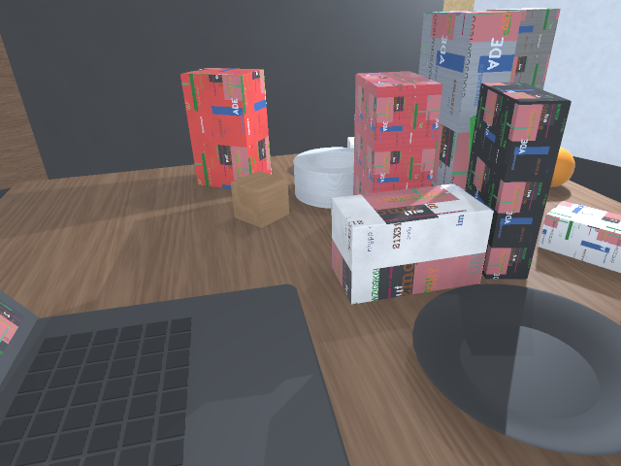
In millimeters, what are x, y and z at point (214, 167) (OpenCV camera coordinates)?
(-139, -95, 623)

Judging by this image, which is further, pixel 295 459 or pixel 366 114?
pixel 366 114

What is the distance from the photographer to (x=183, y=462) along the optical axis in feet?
0.782

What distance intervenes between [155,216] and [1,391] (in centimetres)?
29.8

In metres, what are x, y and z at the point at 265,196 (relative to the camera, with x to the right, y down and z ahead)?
(-0.053, -0.043, 0.504)

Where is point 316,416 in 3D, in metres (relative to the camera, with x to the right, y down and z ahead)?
(0.004, 0.112, 0.263)

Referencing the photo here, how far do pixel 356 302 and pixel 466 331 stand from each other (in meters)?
0.093

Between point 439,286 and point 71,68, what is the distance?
29.74 inches

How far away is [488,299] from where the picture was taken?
1.175ft

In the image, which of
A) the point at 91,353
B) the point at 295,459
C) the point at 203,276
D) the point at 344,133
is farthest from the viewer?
the point at 344,133

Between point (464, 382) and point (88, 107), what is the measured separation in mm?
813

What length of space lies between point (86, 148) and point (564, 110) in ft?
2.683

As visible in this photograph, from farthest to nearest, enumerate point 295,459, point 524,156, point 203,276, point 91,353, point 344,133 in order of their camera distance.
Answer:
1. point 344,133
2. point 203,276
3. point 524,156
4. point 91,353
5. point 295,459

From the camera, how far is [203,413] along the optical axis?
267mm

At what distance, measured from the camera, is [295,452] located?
0.793ft

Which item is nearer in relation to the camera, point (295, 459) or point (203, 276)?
point (295, 459)

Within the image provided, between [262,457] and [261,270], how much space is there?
21.4 centimetres

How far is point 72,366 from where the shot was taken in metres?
0.306

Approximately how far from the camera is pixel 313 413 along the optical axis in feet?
0.869

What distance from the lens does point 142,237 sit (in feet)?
1.655

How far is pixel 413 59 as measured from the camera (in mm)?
926

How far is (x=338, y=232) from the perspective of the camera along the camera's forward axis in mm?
391

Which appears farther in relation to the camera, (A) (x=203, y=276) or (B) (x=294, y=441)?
(A) (x=203, y=276)
